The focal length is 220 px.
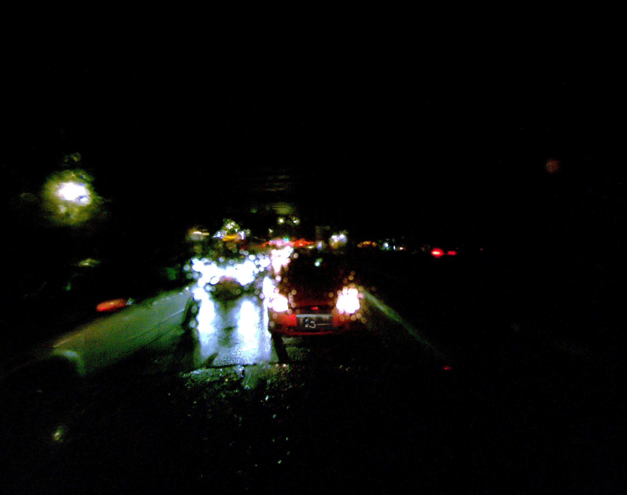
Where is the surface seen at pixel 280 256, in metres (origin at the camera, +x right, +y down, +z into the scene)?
(-5.36, 1.07, 34.90)

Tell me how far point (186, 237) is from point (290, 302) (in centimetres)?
2112

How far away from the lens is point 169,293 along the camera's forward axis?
13.0 ft

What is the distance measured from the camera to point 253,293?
8458 mm

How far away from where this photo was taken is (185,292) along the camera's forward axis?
4191mm

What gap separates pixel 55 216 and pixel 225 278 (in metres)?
9.31

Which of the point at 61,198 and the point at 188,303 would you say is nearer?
the point at 188,303

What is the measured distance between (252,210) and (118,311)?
18154mm

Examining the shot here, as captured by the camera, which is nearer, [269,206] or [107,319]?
[107,319]

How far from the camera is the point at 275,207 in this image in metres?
18.6

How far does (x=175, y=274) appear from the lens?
4.20 m

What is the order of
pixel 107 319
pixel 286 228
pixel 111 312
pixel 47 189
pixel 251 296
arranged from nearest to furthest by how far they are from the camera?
pixel 107 319 < pixel 111 312 < pixel 251 296 < pixel 47 189 < pixel 286 228

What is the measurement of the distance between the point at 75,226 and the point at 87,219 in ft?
2.37

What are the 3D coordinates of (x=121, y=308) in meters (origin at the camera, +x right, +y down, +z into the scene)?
(-2.24, 0.67, 2.55)

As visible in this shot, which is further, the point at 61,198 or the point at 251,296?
the point at 61,198

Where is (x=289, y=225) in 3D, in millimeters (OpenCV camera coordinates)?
(-8591, -8371, 74191)

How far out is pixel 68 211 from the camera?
35.0 ft

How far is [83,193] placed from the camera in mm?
13122

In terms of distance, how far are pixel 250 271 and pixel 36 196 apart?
10050 mm

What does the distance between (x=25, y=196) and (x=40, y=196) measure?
0.52 metres

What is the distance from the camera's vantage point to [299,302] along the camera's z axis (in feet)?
11.8

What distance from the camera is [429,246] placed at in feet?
152

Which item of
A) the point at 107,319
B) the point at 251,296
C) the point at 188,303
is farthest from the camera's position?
the point at 251,296
